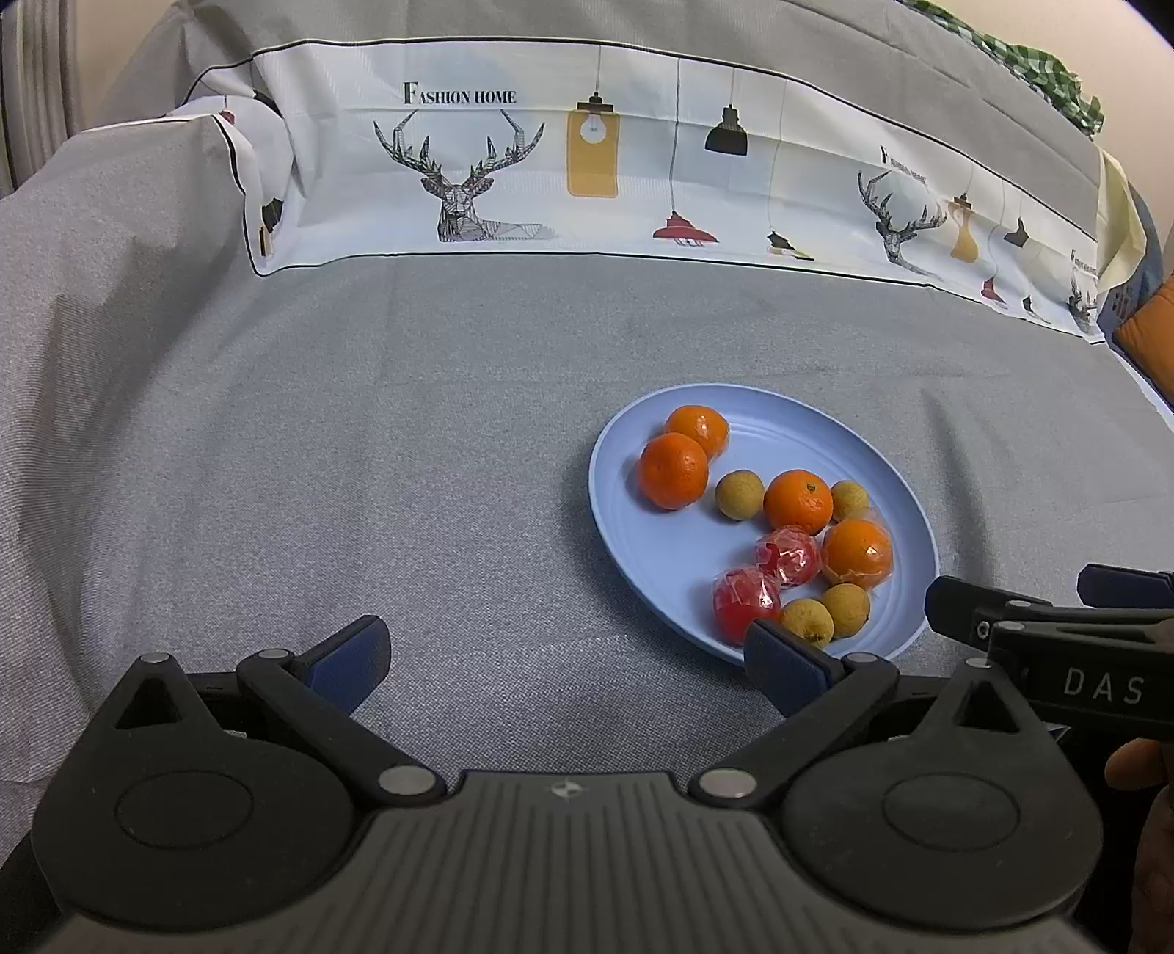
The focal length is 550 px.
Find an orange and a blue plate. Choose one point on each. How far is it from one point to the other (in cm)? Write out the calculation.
Orange: at (674, 468), depth ~ 26.9 cm
Blue plate: at (670, 558), depth ~ 26.3 cm
Difference across the image ~ 4.4 cm
Depth difference = 26.9 - 26.3 = 0.6 cm
Total distance = sqrt(difference across the image**2 + depth difference**2) = sqrt(4.4**2 + 0.6**2) = 4.4 cm
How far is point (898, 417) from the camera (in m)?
0.385
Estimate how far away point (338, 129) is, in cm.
45.0
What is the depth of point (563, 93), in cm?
50.4
